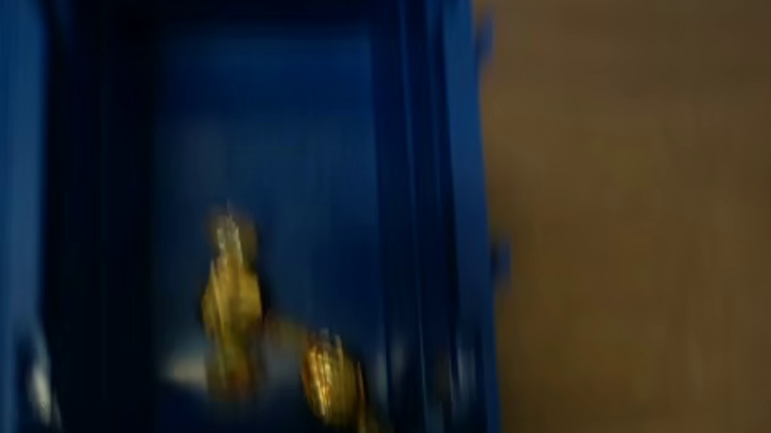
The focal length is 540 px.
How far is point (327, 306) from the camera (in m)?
0.188
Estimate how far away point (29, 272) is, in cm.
10.6
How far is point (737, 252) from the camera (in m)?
0.212
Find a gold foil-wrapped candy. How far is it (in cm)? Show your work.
Pixel: (231, 302)
Endpoints: (232, 216), (232, 397)
Span in pixels = 397 - 216 = 181 px
Physical span ≈ 6.1 cm
Depth = focal length * physical span / span in pixels = 540 * 6.1 / 181 = 18.2 cm
